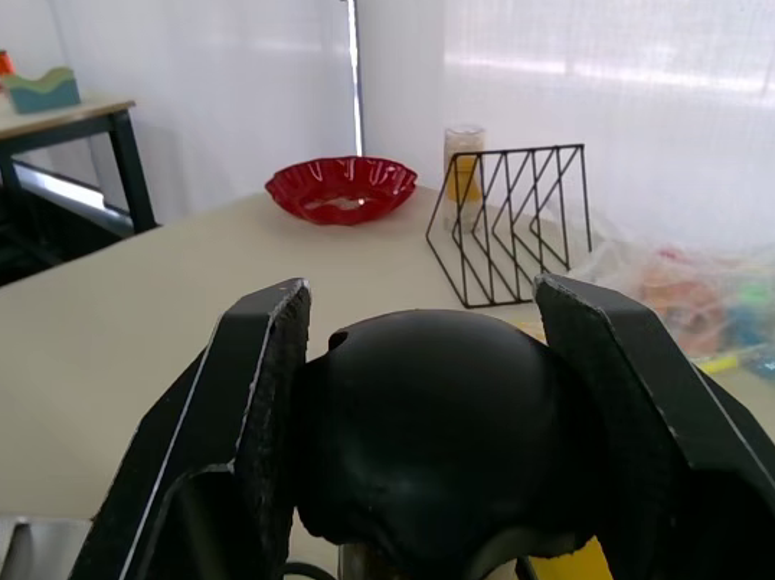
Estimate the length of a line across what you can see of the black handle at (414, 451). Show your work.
Physical span ≈ 3.9 cm
Edge pixels: (296, 451), (598, 451)
Span in the image = 598 - 296 = 302 px
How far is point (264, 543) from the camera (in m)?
0.064
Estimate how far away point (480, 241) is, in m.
0.777
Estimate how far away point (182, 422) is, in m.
0.063
